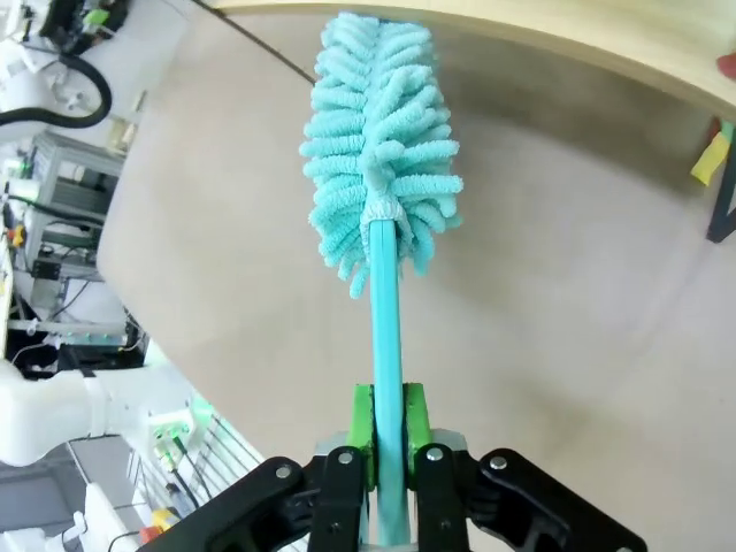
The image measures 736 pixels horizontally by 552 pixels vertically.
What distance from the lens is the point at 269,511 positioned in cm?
9.0

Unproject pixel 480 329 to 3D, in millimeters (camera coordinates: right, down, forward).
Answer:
(89, 34, 314)

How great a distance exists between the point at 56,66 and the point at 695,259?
0.812 m

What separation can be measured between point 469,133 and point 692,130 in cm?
19.1

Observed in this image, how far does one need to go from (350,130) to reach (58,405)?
1.920 ft

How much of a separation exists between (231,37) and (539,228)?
0.518m

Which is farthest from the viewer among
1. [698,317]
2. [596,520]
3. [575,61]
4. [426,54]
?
[575,61]

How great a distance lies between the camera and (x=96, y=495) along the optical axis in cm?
73.0

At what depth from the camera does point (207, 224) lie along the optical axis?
49.3cm

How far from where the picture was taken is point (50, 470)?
8.953 ft

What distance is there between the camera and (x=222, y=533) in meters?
0.079

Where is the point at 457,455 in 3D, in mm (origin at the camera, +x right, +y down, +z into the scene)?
(25, 46, 104)

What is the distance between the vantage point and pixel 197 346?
0.485 m

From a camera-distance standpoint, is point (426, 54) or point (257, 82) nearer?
point (426, 54)

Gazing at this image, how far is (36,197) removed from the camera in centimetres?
142.3

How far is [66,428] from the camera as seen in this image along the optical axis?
1.560 ft

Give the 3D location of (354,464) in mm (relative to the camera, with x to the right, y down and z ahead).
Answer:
(-3, 46, 100)

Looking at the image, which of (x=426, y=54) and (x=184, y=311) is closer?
(x=426, y=54)

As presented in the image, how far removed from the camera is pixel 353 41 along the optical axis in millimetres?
169

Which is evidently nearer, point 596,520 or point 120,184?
point 596,520

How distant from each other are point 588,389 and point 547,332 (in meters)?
0.053

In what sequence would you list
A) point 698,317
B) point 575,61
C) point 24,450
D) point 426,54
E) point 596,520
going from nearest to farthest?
1. point 596,520
2. point 426,54
3. point 698,317
4. point 575,61
5. point 24,450

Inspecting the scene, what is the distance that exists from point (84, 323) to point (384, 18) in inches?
90.81
